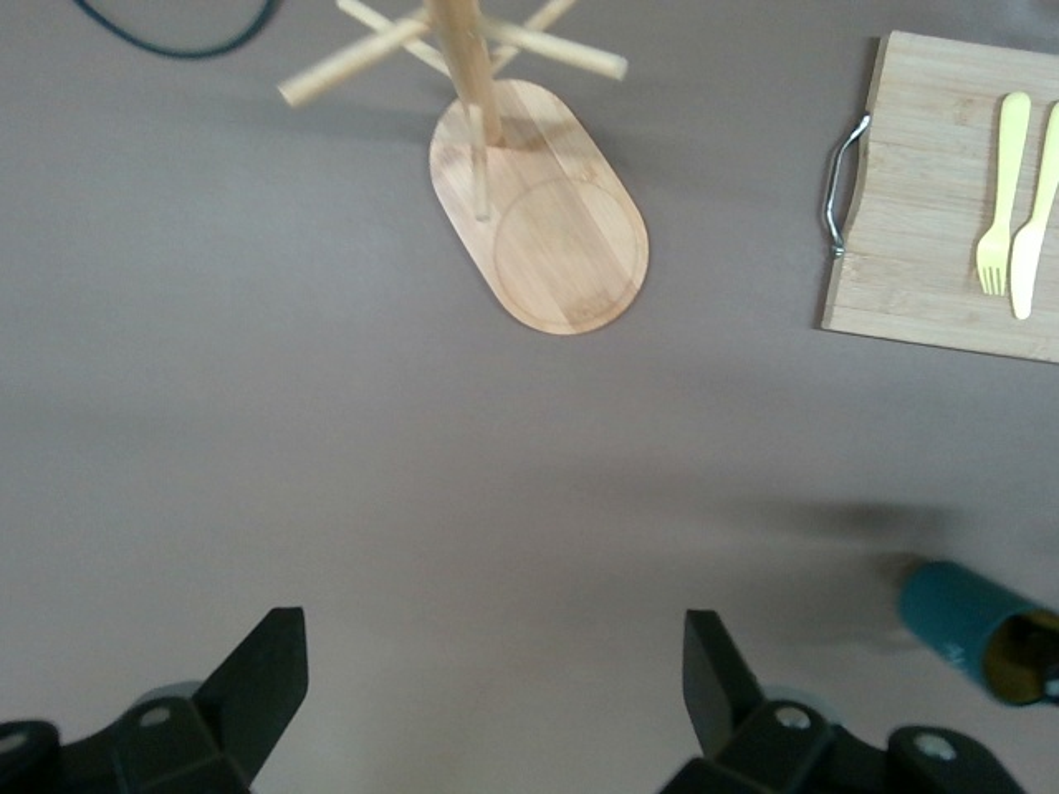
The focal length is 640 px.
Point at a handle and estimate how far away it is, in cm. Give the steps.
Position in the image: (1016, 103)
Opposite edges: (999, 223), (1018, 92)
Span in the image = √((1018 - 999)² + (223 - 92)²) = 132 px
Actual span ≈ 10.2 cm
Depth = focal length · actual span / span in the image = 640 · 10.2 / 132 = 49.5 cm
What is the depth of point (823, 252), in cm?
54.9
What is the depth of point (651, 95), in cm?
52.8
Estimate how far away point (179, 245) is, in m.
0.543
